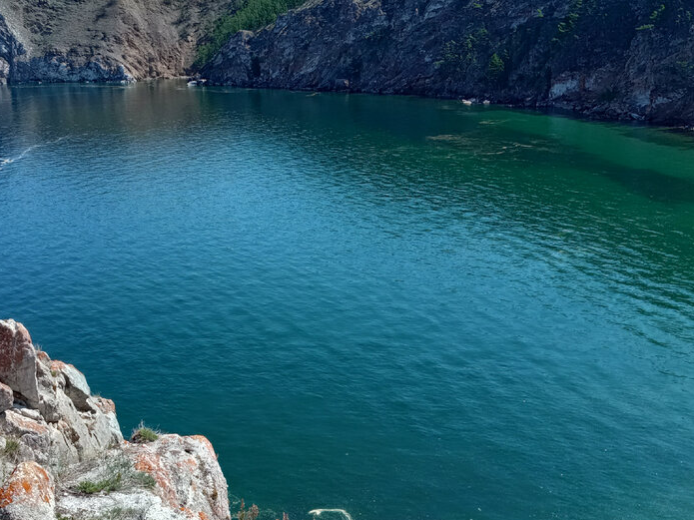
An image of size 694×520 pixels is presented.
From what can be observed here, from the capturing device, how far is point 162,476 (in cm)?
1946

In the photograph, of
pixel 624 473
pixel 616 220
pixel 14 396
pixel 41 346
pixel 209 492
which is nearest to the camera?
pixel 209 492

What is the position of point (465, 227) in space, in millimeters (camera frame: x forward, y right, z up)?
(72806, 12265, 3404)

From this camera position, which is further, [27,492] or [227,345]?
[227,345]

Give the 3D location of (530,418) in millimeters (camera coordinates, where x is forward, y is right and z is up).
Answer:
(39652, 10331, -9141)

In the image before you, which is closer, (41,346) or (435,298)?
(41,346)

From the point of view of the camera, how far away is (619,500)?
3349 centimetres

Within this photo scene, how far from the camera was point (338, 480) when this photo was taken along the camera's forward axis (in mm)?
33950

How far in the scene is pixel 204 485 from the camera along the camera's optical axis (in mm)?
22376

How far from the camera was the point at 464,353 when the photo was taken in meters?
46.8

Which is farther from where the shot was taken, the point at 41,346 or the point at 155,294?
the point at 155,294

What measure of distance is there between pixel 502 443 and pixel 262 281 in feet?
91.3

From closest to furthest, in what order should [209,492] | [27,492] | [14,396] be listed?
[27,492] < [209,492] < [14,396]

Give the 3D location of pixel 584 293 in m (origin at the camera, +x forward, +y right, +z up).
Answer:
(56.27, 18.72, -2.80)

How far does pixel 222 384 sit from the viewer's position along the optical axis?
42006 millimetres

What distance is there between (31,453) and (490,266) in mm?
45276

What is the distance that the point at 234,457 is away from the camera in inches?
1392

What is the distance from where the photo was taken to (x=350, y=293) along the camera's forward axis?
185 feet

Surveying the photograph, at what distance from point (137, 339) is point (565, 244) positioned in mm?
42229

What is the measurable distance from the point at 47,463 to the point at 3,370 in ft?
19.4

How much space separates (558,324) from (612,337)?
363 cm

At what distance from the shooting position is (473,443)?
37.4 metres

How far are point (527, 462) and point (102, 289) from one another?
37.3 meters
